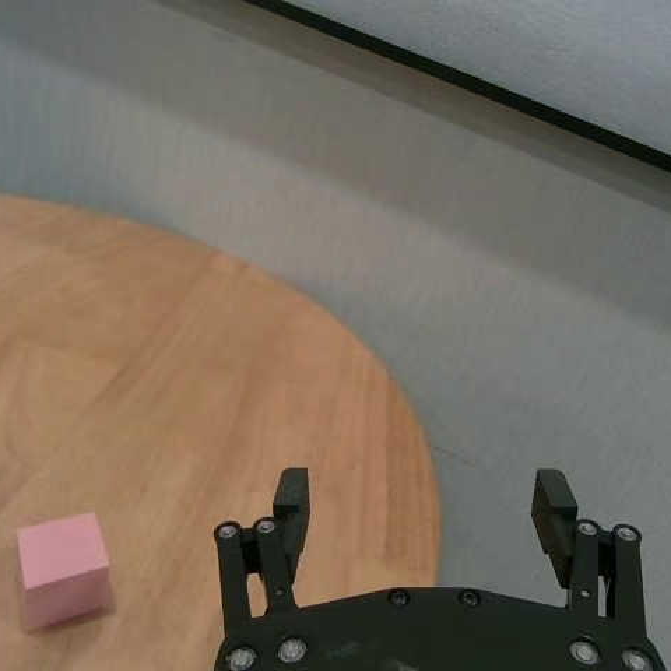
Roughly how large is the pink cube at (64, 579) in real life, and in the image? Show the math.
Physical size ~ 4.0 cm
Edge pixels: (53, 522), (71, 616)
Size in the image = sqrt((71 - 53)**2 + (616 - 522)**2) = 96 px
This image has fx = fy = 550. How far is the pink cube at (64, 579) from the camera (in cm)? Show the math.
Distance from the camera = focal length * physical size / size in the image = 550 * 4.0 / 96 = 22.9 cm
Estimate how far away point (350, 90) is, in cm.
49.8
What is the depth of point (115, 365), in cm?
38.3
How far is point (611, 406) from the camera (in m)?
0.548
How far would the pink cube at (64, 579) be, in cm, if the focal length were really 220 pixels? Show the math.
Distance from the camera = focal length * physical size / size in the image = 220 * 4.0 / 96 = 9.2 cm
